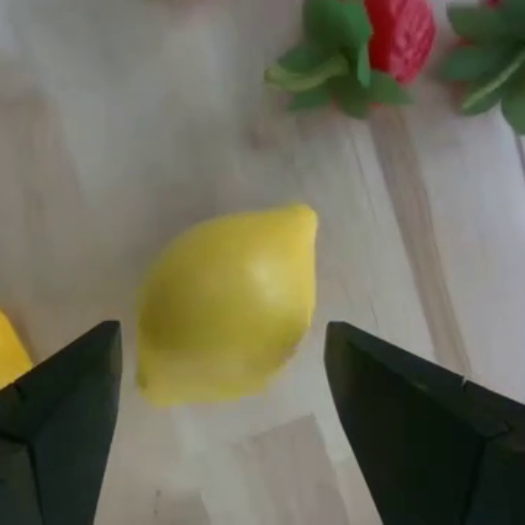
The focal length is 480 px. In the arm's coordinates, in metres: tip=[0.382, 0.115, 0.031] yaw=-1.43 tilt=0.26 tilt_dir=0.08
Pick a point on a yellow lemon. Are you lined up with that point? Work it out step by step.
Yellow lemon: pixel (229, 305)
Where the gripper would land: (238, 342)
Error right in the picture ~ -0.003 m
Error up in the picture ~ 0.008 m
Picture right, in the arm's axes = (cos(yaw), sin(yaw)) = (cos(-1.43), sin(-1.43)) = (0.140, -0.990)
Picture up, in the arm's axes = (-sin(yaw), cos(yaw)) = (0.990, 0.140)
Move = error right * picture right + error up * picture up = -0.003 * (0.140, -0.990) + 0.008 * (0.990, 0.140) = (0.007, 0.004) m
New position = tip + move = (0.382, 0.115) + (0.007, 0.004) = (0.389, 0.119) m
Length of the move = sqrt(0.007**2 + 0.004**2) = 0.008 m
Lined up (within 0.02 m)? 0.008 < 0.02, so yes
